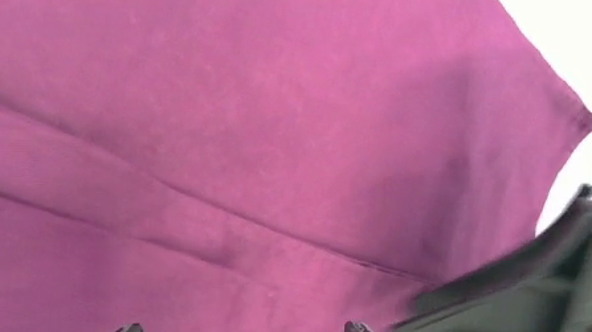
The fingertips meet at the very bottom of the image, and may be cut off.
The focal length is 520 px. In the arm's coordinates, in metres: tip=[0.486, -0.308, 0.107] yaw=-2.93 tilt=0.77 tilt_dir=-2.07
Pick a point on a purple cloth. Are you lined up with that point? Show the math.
Purple cloth: pixel (228, 136)
Where the gripper would land, going straight down: (152, 258)
Error right in the picture ≈ 0.040 m
Error up in the picture ≈ 0.046 m
Picture right, in the arm's axes = (cos(yaw), sin(yaw)) = (cos(-2.93), sin(-2.93)) = (-0.978, -0.210)
Picture up, in the arm's axes = (-sin(yaw), cos(yaw)) = (0.210, -0.978)
Move = error right × picture right + error up × picture up = 0.040 × (-0.978, -0.210) + 0.046 × (0.210, -0.978) = (-0.029, -0.053) m
Goal = tip + move = (0.486, -0.308) + (-0.029, -0.053) = (0.457, -0.361) m
Distance to move = √((-0.029)² + (-0.053)²) = 0.060 m
Lined up (within 0.02 m)? 0.060 ≥ 0.02, so no
